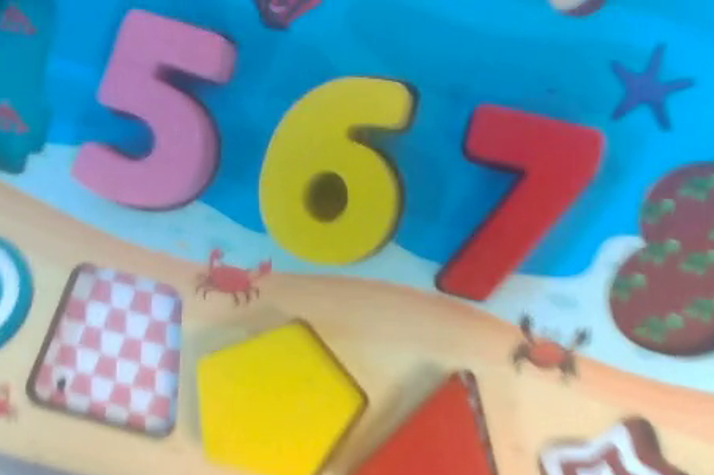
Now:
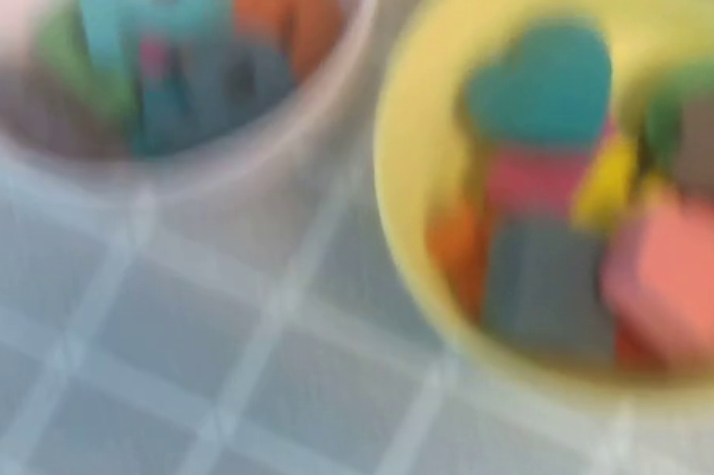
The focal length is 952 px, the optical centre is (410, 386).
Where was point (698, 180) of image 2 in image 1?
out of view
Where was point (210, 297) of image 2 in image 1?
out of view
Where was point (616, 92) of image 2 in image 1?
out of view
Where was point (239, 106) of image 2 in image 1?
out of view
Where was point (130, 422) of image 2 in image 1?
out of view
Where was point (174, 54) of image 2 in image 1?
out of view
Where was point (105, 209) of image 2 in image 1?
out of view
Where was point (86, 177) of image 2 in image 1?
out of view
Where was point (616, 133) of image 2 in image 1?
out of view
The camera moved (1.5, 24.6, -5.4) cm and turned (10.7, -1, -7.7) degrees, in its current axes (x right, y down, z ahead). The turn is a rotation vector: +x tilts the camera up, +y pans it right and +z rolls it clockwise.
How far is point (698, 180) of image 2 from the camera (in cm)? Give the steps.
Match in image 1: out of view, so can't triangulate
Depth by eye ≈ 22.5 cm
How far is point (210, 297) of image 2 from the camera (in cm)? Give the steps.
Match in image 1: out of view, so can't triangulate
Depth by eye ≈ 25.6 cm
